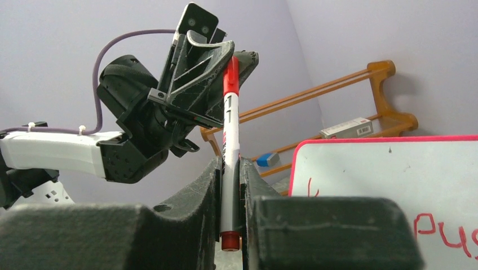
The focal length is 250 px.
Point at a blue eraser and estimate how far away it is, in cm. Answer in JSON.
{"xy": [268, 160], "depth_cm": 62.1}
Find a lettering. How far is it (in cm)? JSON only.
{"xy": [462, 244], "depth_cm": 22.0}
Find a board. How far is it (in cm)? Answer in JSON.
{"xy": [417, 171], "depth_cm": 25.9}
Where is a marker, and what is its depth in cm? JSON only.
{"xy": [229, 185], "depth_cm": 12.3}
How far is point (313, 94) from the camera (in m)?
0.677
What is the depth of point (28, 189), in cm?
39.4
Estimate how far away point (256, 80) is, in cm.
85.4
